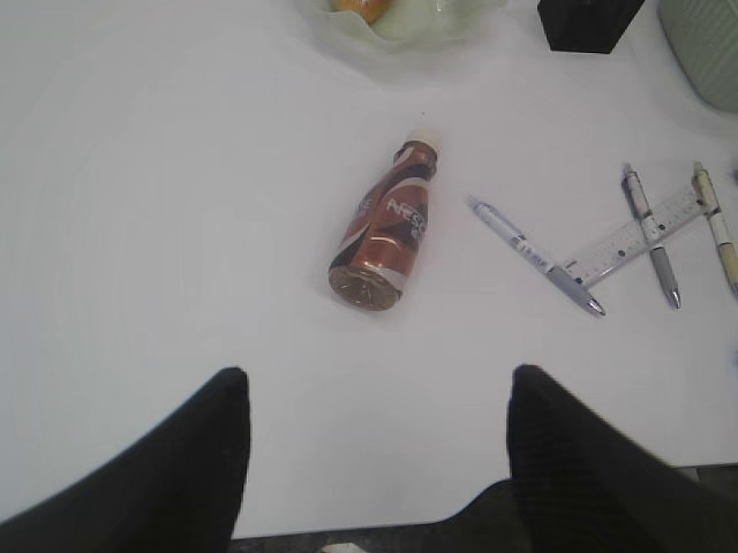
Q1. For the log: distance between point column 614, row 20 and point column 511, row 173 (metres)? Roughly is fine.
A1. approximately 0.21 meters

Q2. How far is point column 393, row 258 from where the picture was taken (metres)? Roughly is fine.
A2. approximately 0.41 meters

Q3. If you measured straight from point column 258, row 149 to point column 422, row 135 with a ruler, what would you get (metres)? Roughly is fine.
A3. approximately 0.14 meters

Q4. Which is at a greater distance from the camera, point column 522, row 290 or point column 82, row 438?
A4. point column 522, row 290

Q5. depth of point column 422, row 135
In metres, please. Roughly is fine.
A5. approximately 0.49 meters

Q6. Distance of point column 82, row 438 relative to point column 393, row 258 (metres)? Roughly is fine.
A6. approximately 0.24 meters

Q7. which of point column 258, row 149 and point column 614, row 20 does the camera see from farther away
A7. point column 614, row 20

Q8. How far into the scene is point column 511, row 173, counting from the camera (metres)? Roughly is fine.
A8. approximately 0.53 meters

